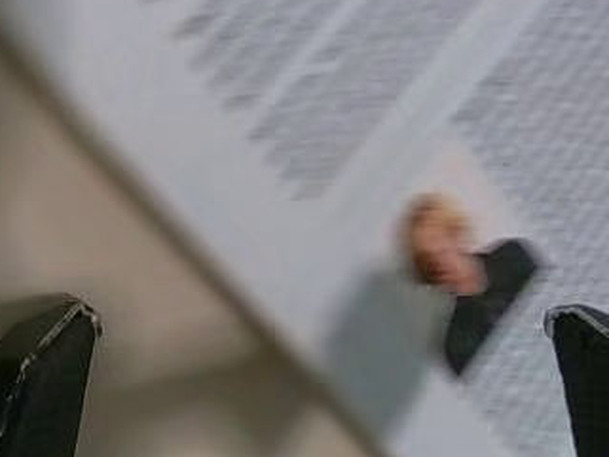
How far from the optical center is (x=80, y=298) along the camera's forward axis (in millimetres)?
109

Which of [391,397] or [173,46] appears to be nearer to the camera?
[173,46]

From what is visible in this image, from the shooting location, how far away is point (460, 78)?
136mm

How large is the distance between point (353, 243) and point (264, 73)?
32 millimetres

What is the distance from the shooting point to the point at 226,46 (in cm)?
10.6

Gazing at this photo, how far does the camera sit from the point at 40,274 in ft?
0.343

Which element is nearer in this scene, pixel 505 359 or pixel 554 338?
pixel 554 338

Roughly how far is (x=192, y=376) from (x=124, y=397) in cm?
1.2

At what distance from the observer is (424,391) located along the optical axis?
139 millimetres

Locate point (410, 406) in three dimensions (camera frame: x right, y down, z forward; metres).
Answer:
(0.019, 0.032, 0.138)

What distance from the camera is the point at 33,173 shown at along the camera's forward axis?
10.2 centimetres

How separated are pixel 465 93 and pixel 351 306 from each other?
43mm

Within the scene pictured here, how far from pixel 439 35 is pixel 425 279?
0.042m

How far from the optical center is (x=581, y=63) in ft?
0.506

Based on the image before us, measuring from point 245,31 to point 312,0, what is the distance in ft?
0.042

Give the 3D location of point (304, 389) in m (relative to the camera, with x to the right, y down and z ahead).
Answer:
(0.000, 0.028, 0.137)

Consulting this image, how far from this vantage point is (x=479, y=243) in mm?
142

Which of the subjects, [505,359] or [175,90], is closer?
[175,90]

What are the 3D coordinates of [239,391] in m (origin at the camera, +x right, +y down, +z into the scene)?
(-0.011, 0.027, 0.129)

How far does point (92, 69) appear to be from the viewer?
9.6cm
